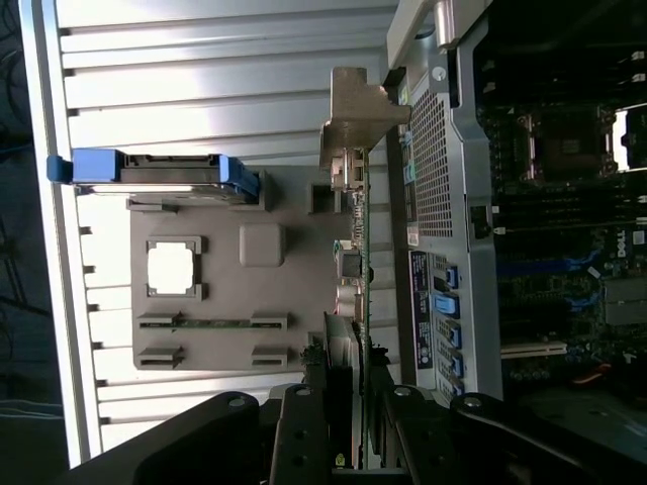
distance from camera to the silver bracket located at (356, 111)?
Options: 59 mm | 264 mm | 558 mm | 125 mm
125 mm

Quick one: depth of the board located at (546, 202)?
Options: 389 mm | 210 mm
389 mm

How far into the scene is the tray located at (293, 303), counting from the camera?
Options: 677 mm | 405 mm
405 mm

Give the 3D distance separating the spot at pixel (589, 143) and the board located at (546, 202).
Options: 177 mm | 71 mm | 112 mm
71 mm

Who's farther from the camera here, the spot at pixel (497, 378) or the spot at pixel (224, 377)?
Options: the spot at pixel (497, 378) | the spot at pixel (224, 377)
the spot at pixel (224, 377)

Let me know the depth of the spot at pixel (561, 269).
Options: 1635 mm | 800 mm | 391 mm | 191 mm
391 mm

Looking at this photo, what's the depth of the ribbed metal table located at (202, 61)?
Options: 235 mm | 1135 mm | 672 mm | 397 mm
397 mm

